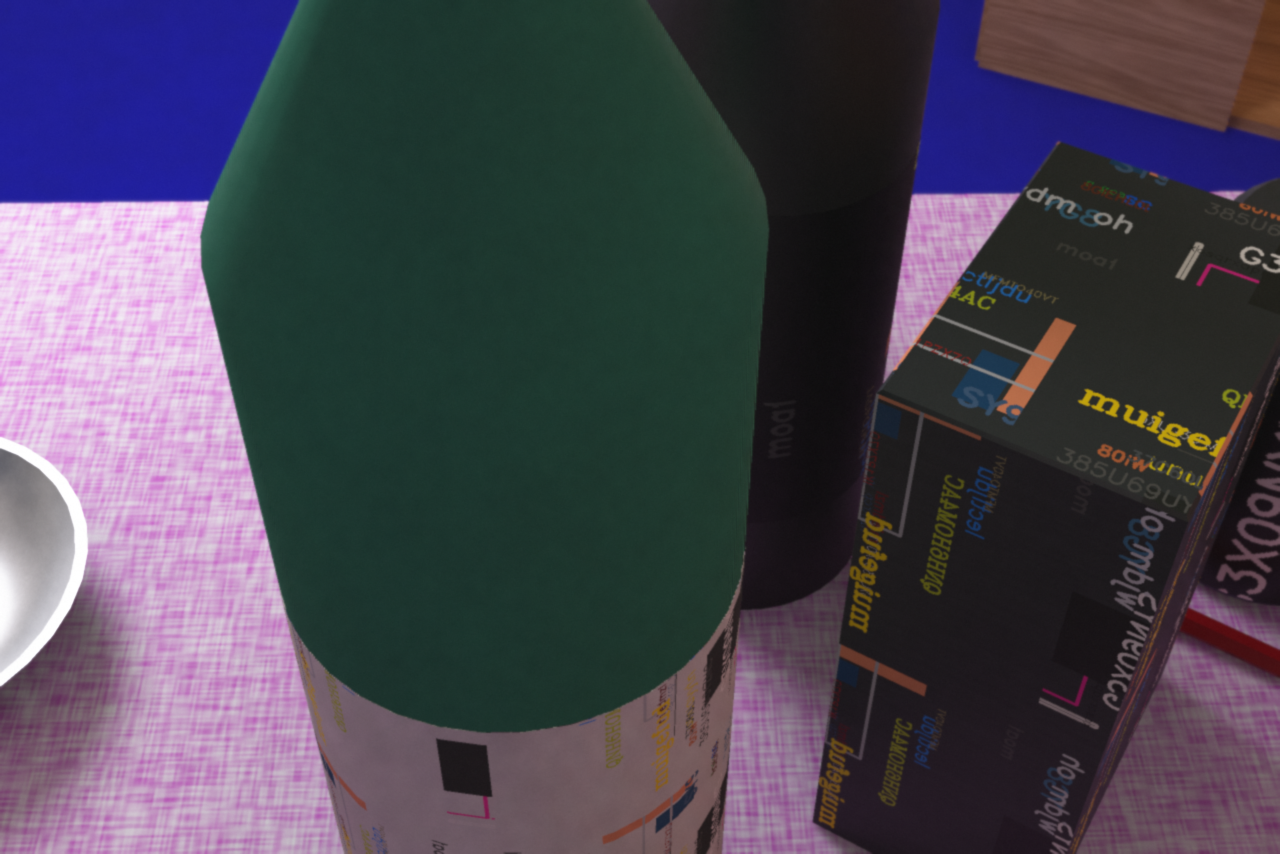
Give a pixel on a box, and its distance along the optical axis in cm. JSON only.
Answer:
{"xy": [1044, 508], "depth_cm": 32.9}

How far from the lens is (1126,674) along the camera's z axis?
0.35 meters

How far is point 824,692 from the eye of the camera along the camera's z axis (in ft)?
1.58

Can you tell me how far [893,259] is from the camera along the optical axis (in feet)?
1.40

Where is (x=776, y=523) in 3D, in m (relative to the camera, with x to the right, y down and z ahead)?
(0.038, 0.027, 0.474)

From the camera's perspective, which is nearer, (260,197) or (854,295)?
(260,197)

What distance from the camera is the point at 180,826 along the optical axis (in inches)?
17.80

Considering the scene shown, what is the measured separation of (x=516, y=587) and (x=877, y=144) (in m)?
0.17

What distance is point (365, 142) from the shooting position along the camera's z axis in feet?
0.74

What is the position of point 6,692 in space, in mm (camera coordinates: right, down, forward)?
(-180, 75, 481)

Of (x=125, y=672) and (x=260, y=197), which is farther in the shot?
(x=125, y=672)

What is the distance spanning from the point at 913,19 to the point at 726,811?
213 millimetres

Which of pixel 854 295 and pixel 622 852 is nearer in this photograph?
pixel 622 852

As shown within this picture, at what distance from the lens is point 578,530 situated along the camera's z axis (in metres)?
0.26

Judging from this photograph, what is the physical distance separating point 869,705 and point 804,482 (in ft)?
0.26

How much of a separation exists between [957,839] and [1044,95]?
1443mm

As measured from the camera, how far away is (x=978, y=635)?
1.197ft

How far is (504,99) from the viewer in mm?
221
